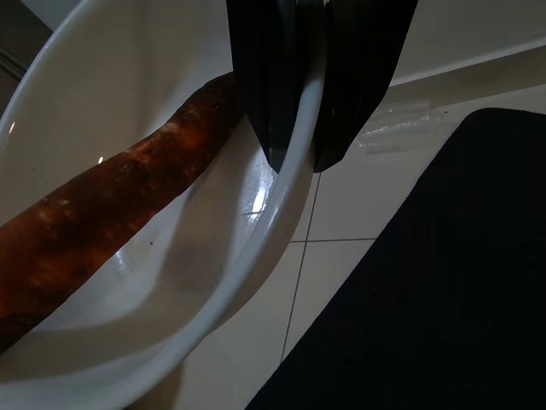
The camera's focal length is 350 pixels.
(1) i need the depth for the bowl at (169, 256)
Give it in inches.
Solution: 5 inches, roughly.
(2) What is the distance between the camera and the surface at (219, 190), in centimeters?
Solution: About 13 centimeters.
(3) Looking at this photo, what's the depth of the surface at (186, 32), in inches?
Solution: That's 6 inches.
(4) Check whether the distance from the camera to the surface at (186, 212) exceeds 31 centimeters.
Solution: no
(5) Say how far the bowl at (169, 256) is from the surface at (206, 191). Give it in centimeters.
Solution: 3 centimeters
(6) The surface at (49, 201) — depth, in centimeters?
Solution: Its depth is about 10 centimeters.
